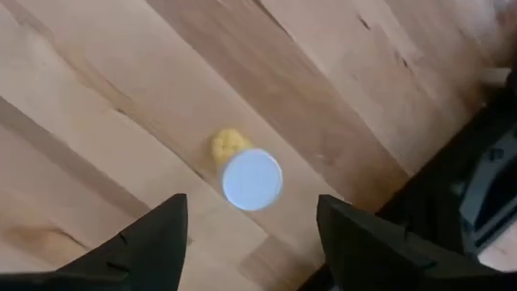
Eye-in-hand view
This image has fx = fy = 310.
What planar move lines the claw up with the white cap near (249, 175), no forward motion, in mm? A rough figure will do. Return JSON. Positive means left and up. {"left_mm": 1, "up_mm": 1}
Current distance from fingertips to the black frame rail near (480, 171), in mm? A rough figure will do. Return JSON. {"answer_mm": 168}
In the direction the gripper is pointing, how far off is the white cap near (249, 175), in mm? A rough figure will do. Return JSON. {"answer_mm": 23}
